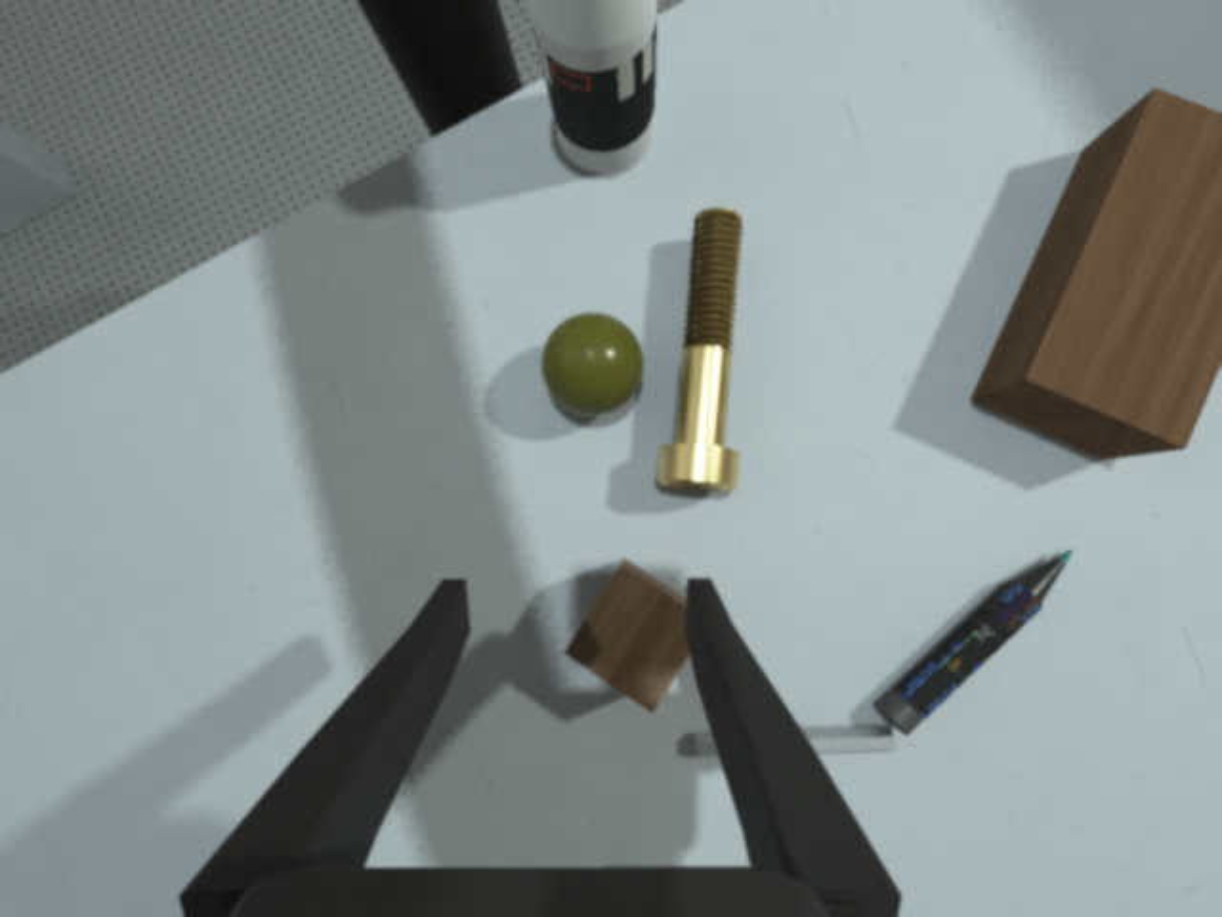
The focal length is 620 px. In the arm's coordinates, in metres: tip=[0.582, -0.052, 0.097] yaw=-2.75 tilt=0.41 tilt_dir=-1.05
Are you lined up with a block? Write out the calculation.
Block: pixel (634, 637)
Going straight down, the gripper lands at: (598, 581)
Gap right in the image ≈ 0.016 m
Gap up in the image ≈ -0.015 m
Image right, in the arm's axes = (cos(yaw), sin(yaw)) = (cos(-2.75), sin(-2.75)) = (-0.924, -0.382)
Image up, in the arm's axes = (-sin(yaw), cos(yaw)) = (0.382, -0.924)
Move = gap right · image right + gap up · image up = 0.016 · (-0.924, -0.382) + (-0.015) · (0.382, -0.924) = (-0.021, 0.008) m
Target = tip + move = (0.582, -0.052) + (-0.021, 0.008) = (0.561, -0.044) m
Length of the move = √((-0.021)² + 0.008²) = 0.022 m
Lined up (within 0.02 m)? 0.022 ≥ 0.02, so no
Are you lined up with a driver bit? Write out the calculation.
Driver bit: pixel (823, 740)
Going straight down, the gripper lands at: (598, 581)
Gap right in the image ≈ 0.086 m
Gap up in the image ≈ -0.058 m
Image right, in the arm's axes = (cos(yaw), sin(yaw)) = (cos(-2.75), sin(-2.75)) = (-0.924, -0.382)
Image up, in the arm's axes = (-sin(yaw), cos(yaw)) = (0.382, -0.924)
Move = gap right · image right + gap up · image up = 0.086 · (-0.924, -0.382) + (-0.058) · (0.382, -0.924) = (-0.102, 0.021) m
Target = tip + move = (0.582, -0.052) + (-0.102, 0.021) = (0.480, -0.031) m
Length of the move = √((-0.102)² + 0.021²) = 0.104 m
Lined up (within 0.02 m)? 0.104 ≥ 0.02, so no
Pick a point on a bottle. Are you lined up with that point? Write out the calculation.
Bottle: pixel (600, 77)
Going straight down, the gripper lands at: (598, 581)
Gap right in the image ≈ 0.006 m
Gap up in the image ≈ 0.175 m
Image right, in the arm's axes = (cos(yaw), sin(yaw)) = (cos(-2.75), sin(-2.75)) = (-0.924, -0.382)
Image up, in the arm's axes = (-sin(yaw), cos(yaw)) = (0.382, -0.924)
Move = gap right · image right + gap up · image up = 0.006 · (-0.924, -0.382) + 0.175 · (0.382, -0.924) = (0.061, -0.164) m
Target = tip + move = (0.582, -0.052) + (0.061, -0.164) = (0.643, -0.216) m
Length of the move = √(0.061² + (-0.164)²) = 0.175 m
Lined up (within 0.02 m)? 0.175 ≥ 0.02, so no
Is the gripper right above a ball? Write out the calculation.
Ball: pixel (592, 363)
Going straight down, the gripper lands at: (598, 581)
Gap right in the image ≈ 0.002 m
Gap up in the image ≈ 0.080 m
Image right, in the arm's axes = (cos(yaw), sin(yaw)) = (cos(-2.75), sin(-2.75)) = (-0.924, -0.382)
Image up, in the arm's axes = (-sin(yaw), cos(yaw)) = (0.382, -0.924)
Move = gap right · image right + gap up · image up = 0.002 · (-0.924, -0.382) + 0.080 · (0.382, -0.924) = (0.029, -0.075) m
Target = tip + move = (0.582, -0.052) + (0.029, -0.075) = (0.611, -0.127) m
Length of the move = √(0.029² + (-0.075)²) = 0.080 m
Lined up (within 0.02 m)? 0.080 ≥ 0.02, so no
